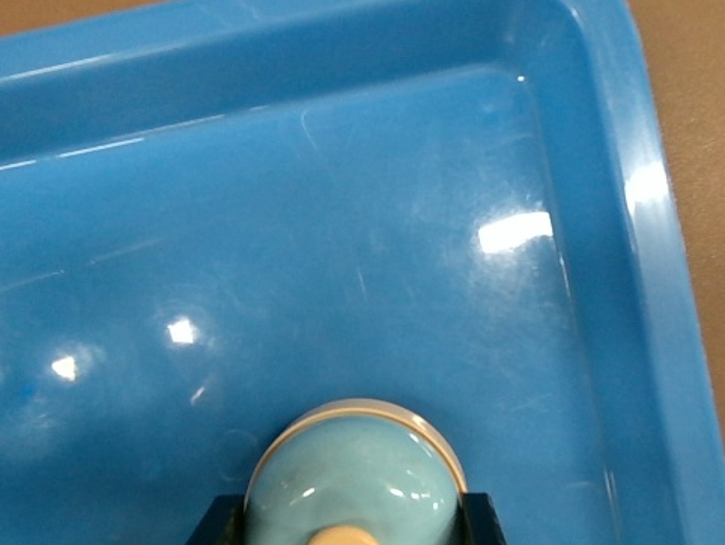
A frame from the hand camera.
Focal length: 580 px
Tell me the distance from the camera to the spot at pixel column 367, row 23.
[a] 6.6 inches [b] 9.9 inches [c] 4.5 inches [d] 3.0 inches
[a]
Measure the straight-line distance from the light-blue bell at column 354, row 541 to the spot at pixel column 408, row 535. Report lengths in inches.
0.5 inches
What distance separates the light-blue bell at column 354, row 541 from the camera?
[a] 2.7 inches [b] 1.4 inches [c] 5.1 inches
[c]
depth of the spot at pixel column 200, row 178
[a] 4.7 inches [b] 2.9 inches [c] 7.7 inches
[c]
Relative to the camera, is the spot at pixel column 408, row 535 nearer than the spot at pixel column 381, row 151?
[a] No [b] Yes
[b]
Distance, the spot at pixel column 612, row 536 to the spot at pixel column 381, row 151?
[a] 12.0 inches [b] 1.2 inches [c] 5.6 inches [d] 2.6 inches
[c]
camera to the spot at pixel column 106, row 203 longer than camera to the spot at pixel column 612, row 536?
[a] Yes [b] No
[a]
